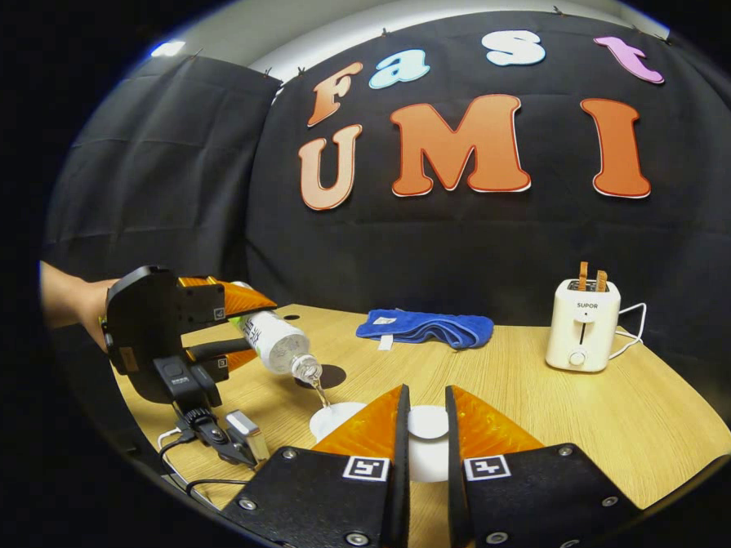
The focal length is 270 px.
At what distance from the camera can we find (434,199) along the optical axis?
2.051 ft

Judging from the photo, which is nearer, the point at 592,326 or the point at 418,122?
the point at 592,326

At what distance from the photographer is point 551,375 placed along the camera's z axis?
0.324 metres

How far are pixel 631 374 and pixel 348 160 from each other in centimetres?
96.6

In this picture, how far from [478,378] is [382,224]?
1.714ft

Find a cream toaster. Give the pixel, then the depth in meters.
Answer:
(582, 325), 0.290 meters

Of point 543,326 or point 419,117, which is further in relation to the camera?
point 419,117

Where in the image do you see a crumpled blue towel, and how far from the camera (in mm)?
(425, 328), 580 mm

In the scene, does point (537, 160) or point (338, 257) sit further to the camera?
point (338, 257)

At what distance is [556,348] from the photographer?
0.334 m

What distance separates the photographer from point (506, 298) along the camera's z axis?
56.7cm

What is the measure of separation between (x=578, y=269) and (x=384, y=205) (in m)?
0.547

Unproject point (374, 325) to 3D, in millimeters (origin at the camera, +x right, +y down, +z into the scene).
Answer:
(21, 155, 682)

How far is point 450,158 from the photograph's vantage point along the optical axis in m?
0.573

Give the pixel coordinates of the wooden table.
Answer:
(634,414)

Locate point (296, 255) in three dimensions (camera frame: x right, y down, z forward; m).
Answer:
(-0.263, -0.078, 0.948)

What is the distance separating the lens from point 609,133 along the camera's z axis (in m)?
0.290

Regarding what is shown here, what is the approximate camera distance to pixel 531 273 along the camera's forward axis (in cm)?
51.5

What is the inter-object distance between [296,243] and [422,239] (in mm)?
491

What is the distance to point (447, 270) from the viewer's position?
2.109 ft
